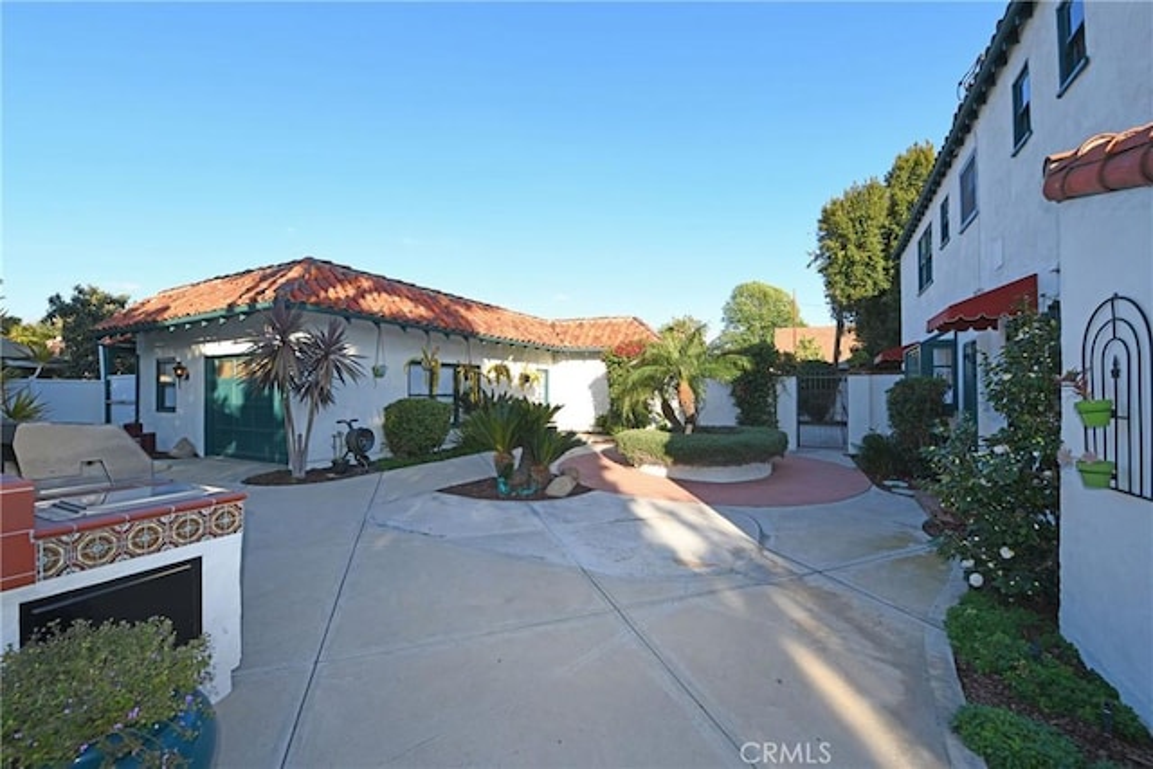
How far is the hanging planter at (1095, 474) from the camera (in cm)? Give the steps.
Opposite edges: (1076, 470), (1114, 470)
Real span ≈ 21.6 cm
Apparent span = 1114 - 1076 = 38 px
Focal length ≈ 510 px
Depth = focal length · real span / apparent span = 510 · 21.6 / 38 = 289.9 cm
